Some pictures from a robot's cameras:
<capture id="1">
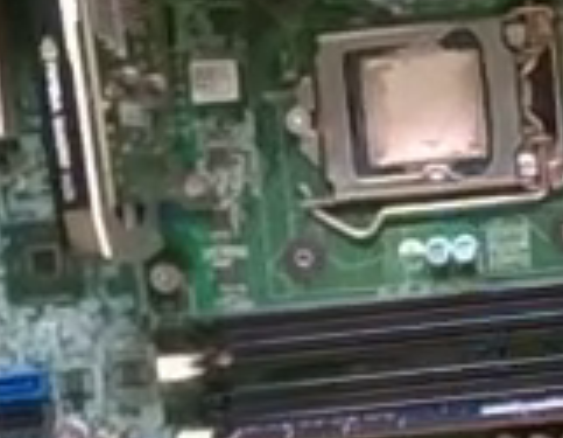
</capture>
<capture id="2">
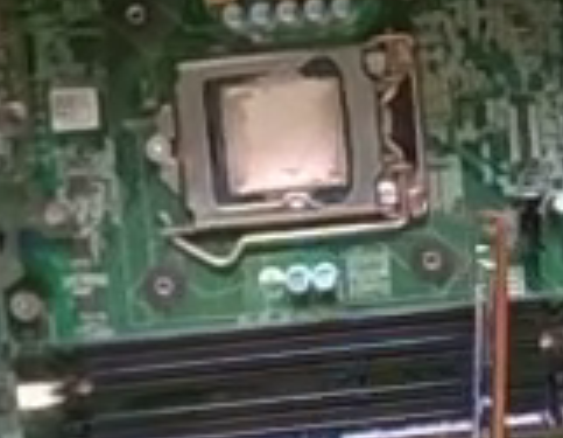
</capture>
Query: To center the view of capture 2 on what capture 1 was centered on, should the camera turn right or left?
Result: left
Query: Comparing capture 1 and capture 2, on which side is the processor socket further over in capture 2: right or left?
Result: left
